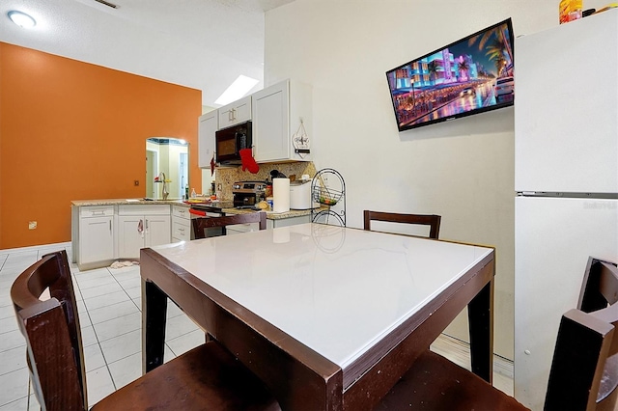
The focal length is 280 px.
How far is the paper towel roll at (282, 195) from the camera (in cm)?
262.5
